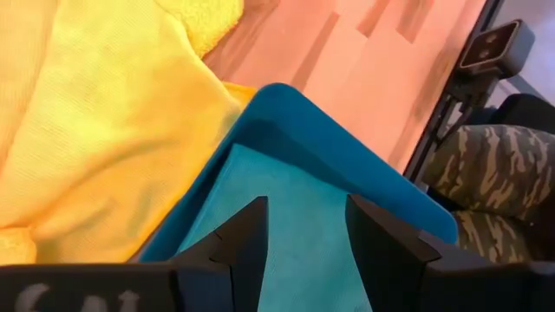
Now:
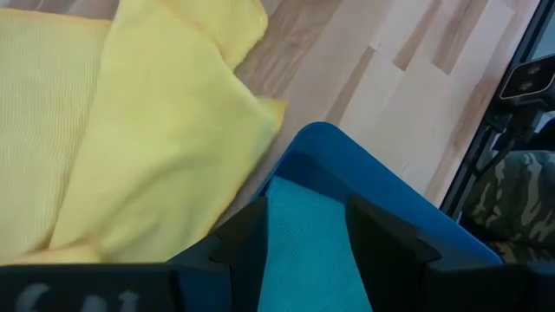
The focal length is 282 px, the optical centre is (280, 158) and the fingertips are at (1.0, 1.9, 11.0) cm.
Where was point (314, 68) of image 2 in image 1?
[278, 32]
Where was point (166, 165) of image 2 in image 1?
[118, 149]
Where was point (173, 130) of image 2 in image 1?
[128, 115]
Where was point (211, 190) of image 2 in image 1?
[168, 174]
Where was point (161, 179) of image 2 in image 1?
[112, 165]
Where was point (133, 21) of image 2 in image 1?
out of view
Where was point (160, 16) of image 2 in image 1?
out of view
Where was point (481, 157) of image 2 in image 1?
[442, 125]
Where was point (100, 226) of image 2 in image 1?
[39, 212]
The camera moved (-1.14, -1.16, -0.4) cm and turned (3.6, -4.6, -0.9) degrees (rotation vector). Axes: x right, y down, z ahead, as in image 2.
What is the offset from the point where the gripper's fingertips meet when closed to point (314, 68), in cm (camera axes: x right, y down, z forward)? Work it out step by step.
Same point in image 1: (278, 32)
Lens distortion: small
With the camera's turn undone = (278, 32) rotated by (-3.6, 4.6, 0.9) degrees = (302, 53)
Disparity in y = 53 − 68 = -15 px
Pixels from centre = 53 − 158 = -105 px
Depth = (focal length × move down − pixels from centre × move ahead) / disparity = (282 × (-1.16) − (-105) × (-0.4)) / (-15) = (-327.12 − 42) / (-15) = -369.12 / (-15) = 24.6 cm
Right of the camera = (x − centre x) × depth / focal length = (314 − 280) × 24.6 / 282 = 3.0 cm
Down from the camera = (y − centre y) × depth / focal length = (68 − 158) × 24.6 / 282 = -7.9 cm
Offset = (right, down, depth) − fingertips = (3.0, -7.9, 24.6) − (1.0, 1.9, 11.0) = (2.0, -9.8, 13.6) cm
Would the fingertips close on that exact spot? no
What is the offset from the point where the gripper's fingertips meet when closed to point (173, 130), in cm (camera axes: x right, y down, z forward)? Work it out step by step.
Same point in image 1: (128, 115)
Lens distortion: too large to triangulate
Estimated depth ≈ 21.3 cm
Right of the camera = (x − centre x) × depth / focal length = (173 − 280) × 21.3 / 282 = -8.1 cm
Down from the camera = (y − centre y) × depth / focal length = (130 − 158) × 21.3 / 282 = -2.1 cm
Offset = (right, down, depth) − fingertips = (-8.1, -2.1, 21.3) − (1.0, 1.9, 11.0) = (-9.1, -4.0, 10.3) cm
Would the fingertips close on that exact spot? no
